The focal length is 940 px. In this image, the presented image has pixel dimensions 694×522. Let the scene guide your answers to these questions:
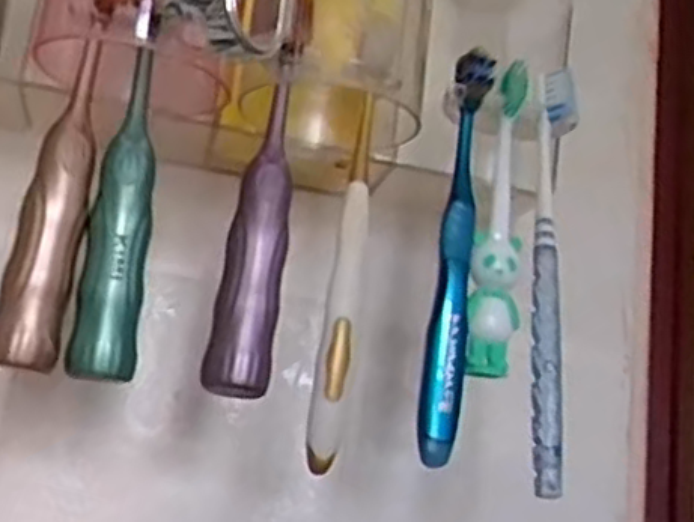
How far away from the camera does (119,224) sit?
34.8 centimetres

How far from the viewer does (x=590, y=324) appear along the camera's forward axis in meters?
0.490

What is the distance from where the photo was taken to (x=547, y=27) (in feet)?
1.571

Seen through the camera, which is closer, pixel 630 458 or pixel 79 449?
pixel 79 449

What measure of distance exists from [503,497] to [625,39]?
0.289 metres

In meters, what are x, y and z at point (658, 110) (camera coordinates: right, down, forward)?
(0.179, -0.086, 0.531)

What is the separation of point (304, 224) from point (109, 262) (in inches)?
5.77

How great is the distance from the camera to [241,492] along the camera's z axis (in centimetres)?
42.6

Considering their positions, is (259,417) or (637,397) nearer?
(259,417)

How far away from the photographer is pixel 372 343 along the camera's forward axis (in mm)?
448

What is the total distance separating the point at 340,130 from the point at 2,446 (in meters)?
0.201

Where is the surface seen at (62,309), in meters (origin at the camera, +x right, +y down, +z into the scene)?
(-0.102, 0.017, 0.341)

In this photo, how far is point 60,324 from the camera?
0.340 metres

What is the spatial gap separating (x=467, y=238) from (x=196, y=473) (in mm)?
164

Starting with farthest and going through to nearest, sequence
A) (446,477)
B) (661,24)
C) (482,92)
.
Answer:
(661,24) → (446,477) → (482,92)

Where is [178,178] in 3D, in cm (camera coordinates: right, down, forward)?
(-8.0, -3.9, 45.4)

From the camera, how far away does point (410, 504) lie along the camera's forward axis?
1.438 feet

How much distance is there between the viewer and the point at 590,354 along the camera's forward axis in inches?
19.18

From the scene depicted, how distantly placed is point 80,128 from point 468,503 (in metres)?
0.246

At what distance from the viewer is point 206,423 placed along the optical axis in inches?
16.81

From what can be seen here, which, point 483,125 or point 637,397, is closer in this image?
point 483,125

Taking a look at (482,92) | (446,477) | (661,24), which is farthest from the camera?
(661,24)

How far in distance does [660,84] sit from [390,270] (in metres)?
0.208
